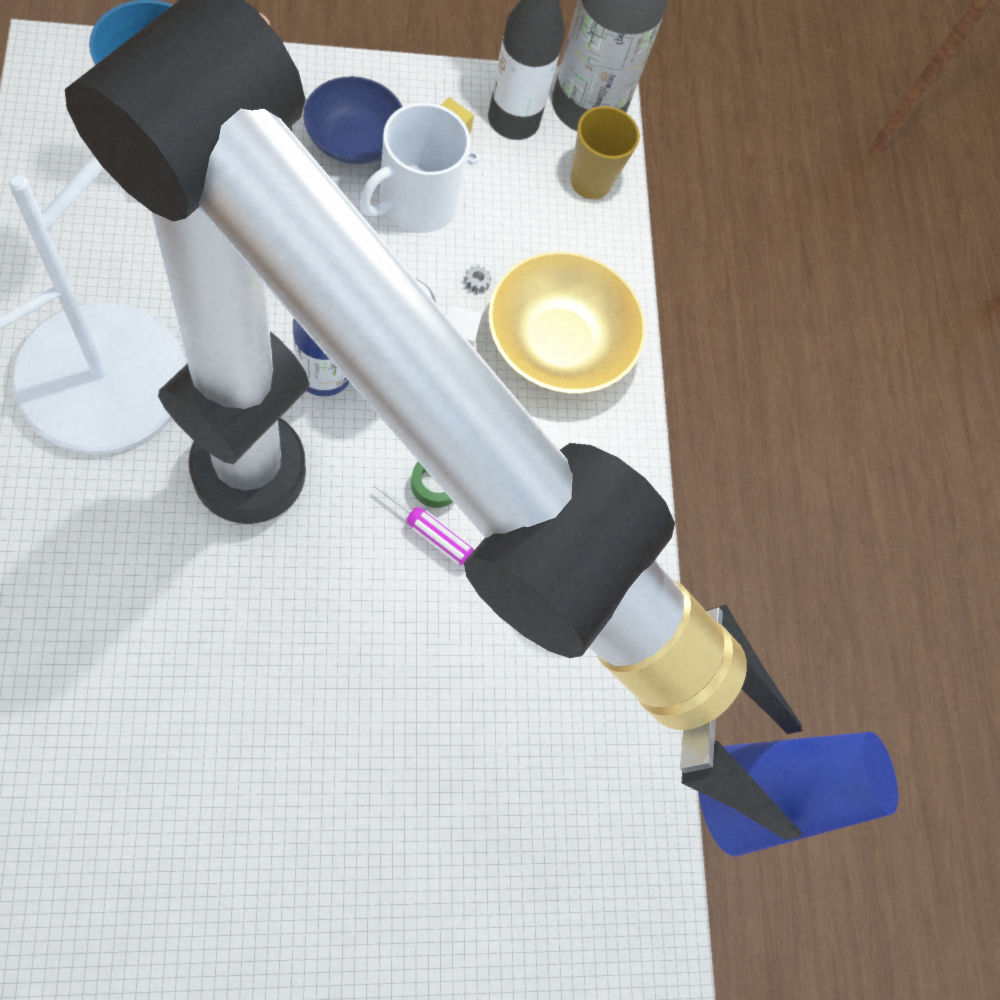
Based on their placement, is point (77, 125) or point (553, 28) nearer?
point (77, 125)

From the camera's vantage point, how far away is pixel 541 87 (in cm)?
115.6

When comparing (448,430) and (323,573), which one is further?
(323,573)

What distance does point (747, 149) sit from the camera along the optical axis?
6.781 feet

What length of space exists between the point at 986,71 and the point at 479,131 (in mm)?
1489

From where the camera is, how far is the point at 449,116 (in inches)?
43.71

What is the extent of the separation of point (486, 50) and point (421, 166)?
98.9cm

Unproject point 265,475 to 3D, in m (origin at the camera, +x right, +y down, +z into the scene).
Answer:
(-0.211, -0.022, 0.993)

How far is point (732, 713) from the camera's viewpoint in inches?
66.36

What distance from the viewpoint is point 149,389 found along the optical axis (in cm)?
104.9

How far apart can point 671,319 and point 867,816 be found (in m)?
1.32

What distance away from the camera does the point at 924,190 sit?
2.10 meters

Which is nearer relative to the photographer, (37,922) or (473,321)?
(37,922)

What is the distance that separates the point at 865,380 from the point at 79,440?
1.38m

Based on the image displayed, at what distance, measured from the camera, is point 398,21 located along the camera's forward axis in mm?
2050

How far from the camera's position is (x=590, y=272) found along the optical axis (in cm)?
115.0

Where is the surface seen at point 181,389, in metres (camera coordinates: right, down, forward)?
(-0.242, -0.084, 0.838)
